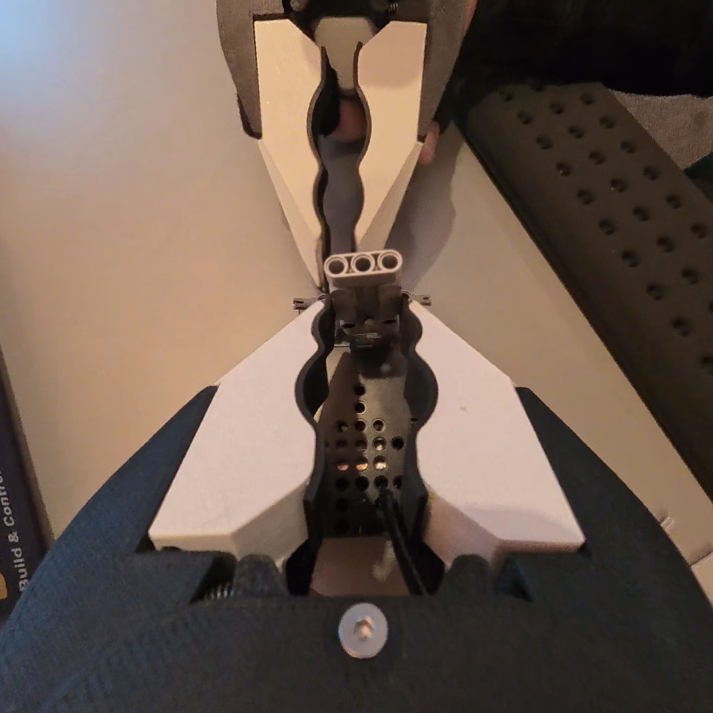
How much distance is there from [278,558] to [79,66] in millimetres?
362

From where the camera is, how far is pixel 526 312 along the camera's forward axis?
223mm

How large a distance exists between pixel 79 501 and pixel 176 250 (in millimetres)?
137

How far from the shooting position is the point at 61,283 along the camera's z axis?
228mm

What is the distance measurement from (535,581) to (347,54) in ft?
0.657

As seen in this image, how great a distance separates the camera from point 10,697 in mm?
49

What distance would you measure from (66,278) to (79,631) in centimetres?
22.9

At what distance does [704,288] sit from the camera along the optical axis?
20.5 cm

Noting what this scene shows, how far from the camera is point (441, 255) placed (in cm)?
23.5

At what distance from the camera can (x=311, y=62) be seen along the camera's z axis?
0.152m

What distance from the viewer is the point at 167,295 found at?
0.226m

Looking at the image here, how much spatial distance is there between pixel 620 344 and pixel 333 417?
0.155 meters

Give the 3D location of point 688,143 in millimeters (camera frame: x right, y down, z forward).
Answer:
(1020, -656, 1198)

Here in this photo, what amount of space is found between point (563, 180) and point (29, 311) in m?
0.304

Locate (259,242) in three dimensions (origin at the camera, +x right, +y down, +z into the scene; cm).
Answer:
(-5.6, -6.8, 23.7)

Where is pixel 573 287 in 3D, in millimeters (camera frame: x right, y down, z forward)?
(122, -39, 223)

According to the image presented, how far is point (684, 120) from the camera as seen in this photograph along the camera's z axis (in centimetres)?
122.7

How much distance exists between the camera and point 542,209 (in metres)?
0.227
